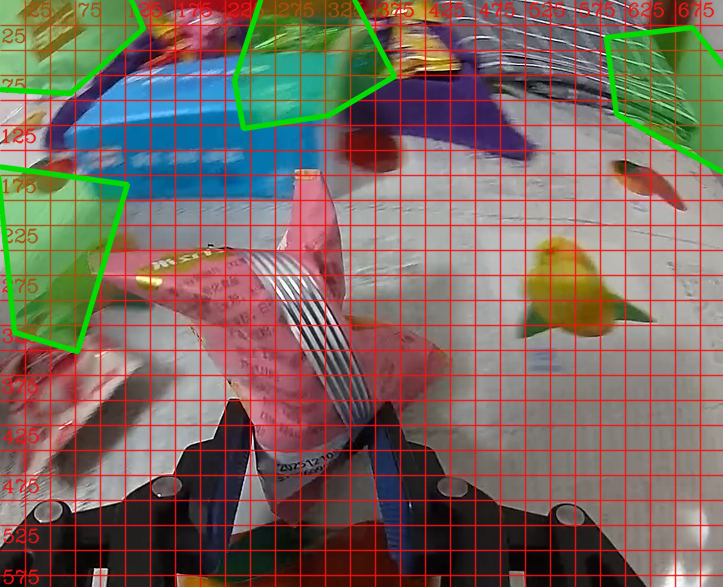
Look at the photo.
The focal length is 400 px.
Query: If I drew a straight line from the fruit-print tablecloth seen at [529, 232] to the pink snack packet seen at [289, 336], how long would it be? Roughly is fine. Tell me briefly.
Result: Best guess: 17 centimetres.
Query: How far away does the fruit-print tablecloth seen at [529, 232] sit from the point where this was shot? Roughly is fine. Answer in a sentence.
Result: The fruit-print tablecloth seen at [529, 232] sits about 20 centimetres away.
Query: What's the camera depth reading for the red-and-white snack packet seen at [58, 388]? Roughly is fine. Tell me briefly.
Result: Somewhere near 12 centimetres.
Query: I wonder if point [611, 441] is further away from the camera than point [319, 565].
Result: Yes
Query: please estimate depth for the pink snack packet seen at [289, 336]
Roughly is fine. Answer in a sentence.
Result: The pink snack packet seen at [289, 336] sits about 8 centimetres away.
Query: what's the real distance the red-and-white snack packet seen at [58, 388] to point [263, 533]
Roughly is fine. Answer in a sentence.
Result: That's roughly 9 centimetres.
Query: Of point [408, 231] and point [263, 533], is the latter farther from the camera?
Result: No
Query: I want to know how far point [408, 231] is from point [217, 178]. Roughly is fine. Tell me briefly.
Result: Estimated: 11 centimetres.
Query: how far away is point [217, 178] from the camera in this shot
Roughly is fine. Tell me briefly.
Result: Around 20 centimetres.
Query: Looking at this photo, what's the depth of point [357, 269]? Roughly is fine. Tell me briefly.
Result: Estimated at 18 centimetres.
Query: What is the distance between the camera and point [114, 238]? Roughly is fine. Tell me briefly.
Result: Estimated at 19 centimetres.
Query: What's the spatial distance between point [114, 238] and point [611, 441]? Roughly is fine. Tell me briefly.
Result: Around 26 centimetres, point to point.
